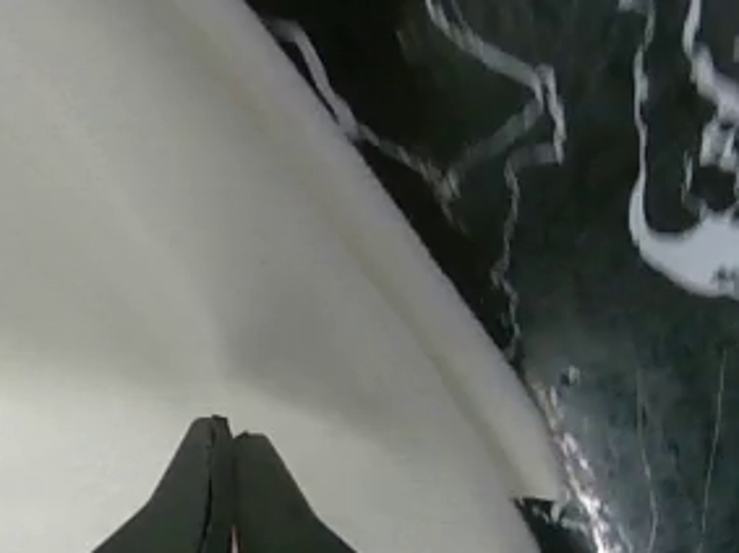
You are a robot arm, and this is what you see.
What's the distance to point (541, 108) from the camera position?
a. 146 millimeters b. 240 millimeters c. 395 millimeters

a

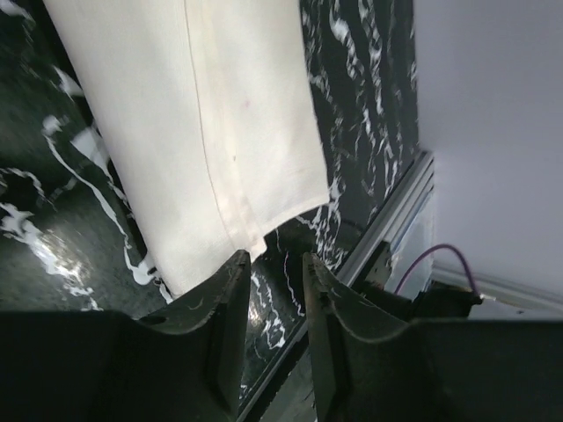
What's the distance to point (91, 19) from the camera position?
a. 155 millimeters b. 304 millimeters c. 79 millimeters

a

